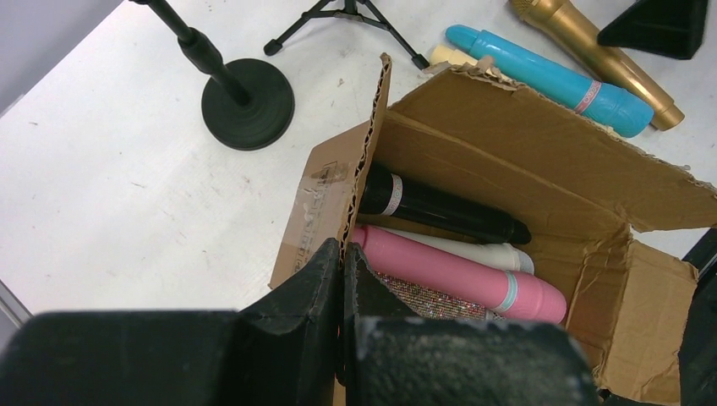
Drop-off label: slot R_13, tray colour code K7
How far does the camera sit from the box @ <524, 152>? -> 8.2in
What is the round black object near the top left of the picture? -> The base of a stand
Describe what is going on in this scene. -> A dark gripper is at the edge of an open cardboard box that holds several microphone-shaped items, including black, white and pink ones. Blue and gold ones lie outside the box, and there is a black stand with a round base and a small set of black tripod legs nearby.
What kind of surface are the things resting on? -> A white, slightly marked surface
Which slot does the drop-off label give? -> R_13
